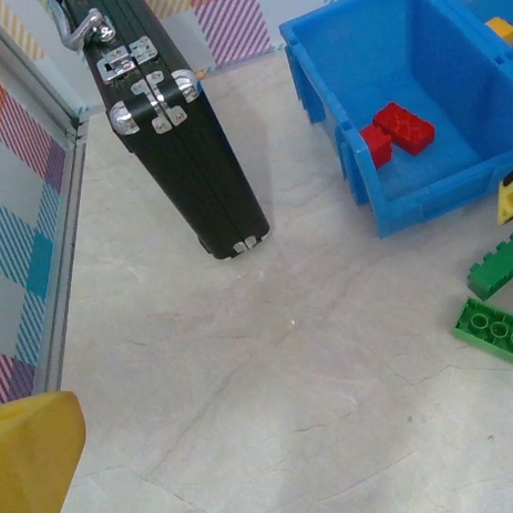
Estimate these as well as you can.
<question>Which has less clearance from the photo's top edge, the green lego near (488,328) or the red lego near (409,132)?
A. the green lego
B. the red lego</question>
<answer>B. the red lego</answer>
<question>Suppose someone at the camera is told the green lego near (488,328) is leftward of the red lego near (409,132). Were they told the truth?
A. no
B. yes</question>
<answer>A. no</answer>
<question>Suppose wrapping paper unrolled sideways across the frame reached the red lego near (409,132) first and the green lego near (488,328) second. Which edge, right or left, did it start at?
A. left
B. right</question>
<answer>A. left</answer>
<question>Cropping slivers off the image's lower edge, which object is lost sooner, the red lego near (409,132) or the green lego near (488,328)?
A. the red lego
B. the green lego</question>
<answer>B. the green lego</answer>
